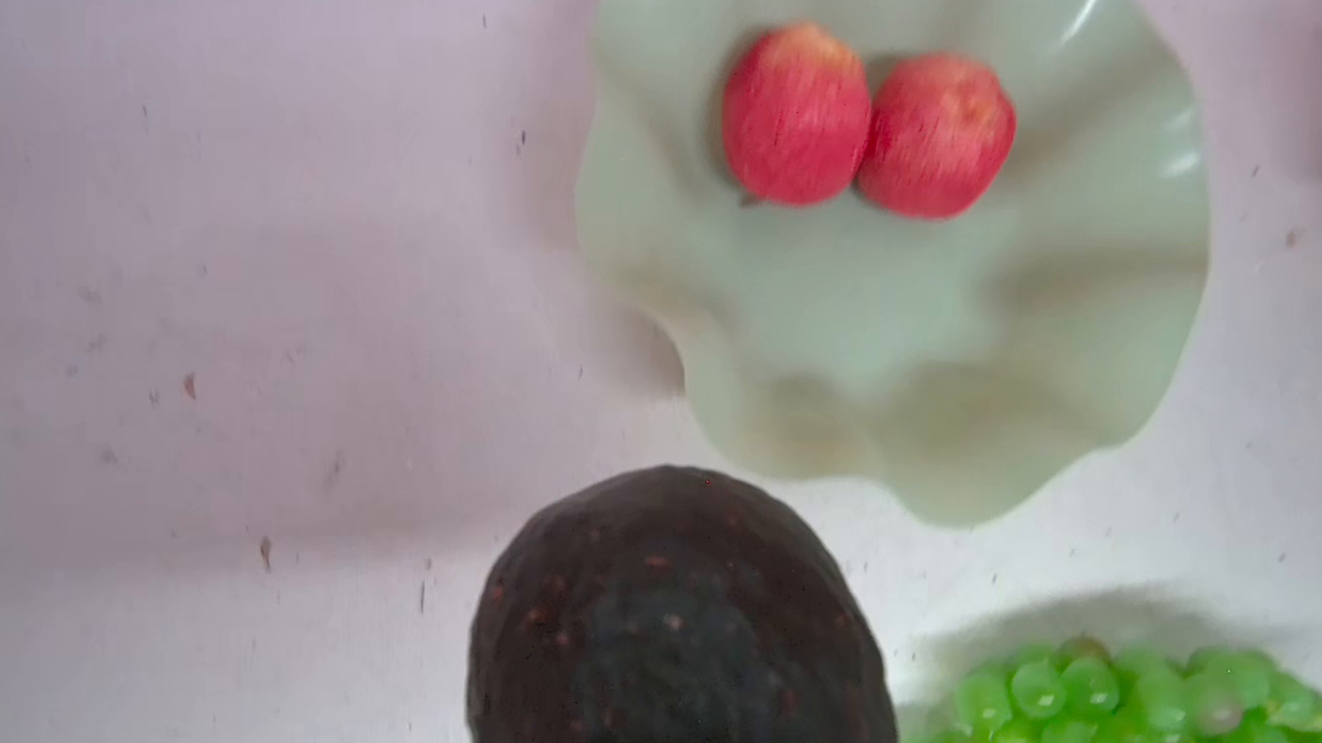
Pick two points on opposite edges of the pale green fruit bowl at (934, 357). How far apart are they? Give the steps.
Real size ≈ 22.6 cm
Edges: (576, 203), (1208, 203)
Apparent size = 1208 − 576 = 632 px
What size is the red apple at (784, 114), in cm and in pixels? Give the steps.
Real size ≈ 5.3 cm
Edges: (722, 114), (870, 114)
Apparent size = 870 − 722 = 148 px
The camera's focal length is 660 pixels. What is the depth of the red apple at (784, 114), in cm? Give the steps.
Distance = focal length × real size ÷ apparent size = 660 × 5.3 ÷ 148 = 23.6 cm
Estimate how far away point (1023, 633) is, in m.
0.271
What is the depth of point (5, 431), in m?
0.226
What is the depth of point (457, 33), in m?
0.268
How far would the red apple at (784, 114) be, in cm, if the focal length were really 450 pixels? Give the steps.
Distance = focal length × real size ÷ apparent size = 450 × 5.3 ÷ 148 = 16.1 cm
